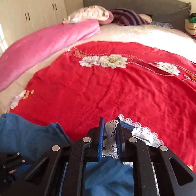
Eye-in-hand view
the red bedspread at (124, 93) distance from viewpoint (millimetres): 261
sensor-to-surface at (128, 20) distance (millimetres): 977
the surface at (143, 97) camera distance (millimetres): 246
